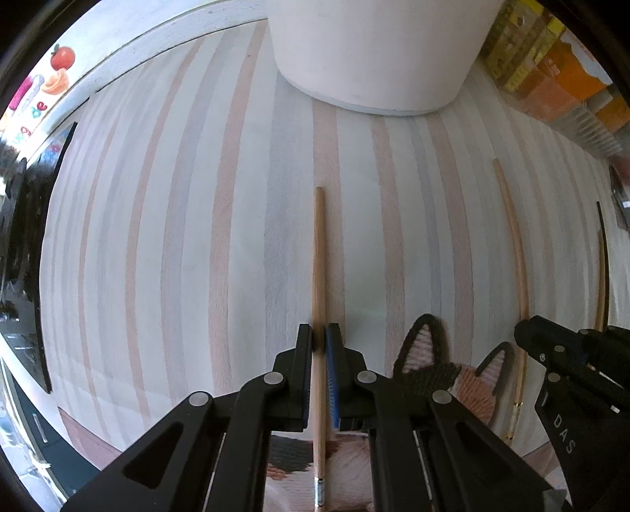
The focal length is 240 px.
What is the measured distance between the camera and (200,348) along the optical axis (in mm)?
128

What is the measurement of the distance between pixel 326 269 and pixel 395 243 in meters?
0.04

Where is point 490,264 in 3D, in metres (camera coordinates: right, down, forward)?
(0.112, 0.001, 0.125)

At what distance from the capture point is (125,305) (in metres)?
0.13

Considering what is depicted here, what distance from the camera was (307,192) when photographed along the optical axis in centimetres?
13.4

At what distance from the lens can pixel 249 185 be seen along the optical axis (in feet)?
0.45

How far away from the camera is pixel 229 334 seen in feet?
0.42

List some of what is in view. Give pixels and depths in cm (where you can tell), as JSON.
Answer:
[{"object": "wooden chopstick", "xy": [319, 252], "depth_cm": 12.9}, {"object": "large white round container", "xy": [374, 51]}]

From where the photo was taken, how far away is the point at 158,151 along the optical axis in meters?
0.14

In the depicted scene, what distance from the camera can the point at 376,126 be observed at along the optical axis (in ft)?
0.45

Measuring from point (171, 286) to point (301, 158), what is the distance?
4.42 inches

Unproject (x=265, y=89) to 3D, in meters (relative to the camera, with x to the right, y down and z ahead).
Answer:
(-0.036, -0.129, 0.143)

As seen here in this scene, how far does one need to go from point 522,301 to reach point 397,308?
9.9 centimetres

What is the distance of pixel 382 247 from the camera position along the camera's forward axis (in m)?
0.13

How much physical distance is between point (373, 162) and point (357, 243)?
5.1 centimetres
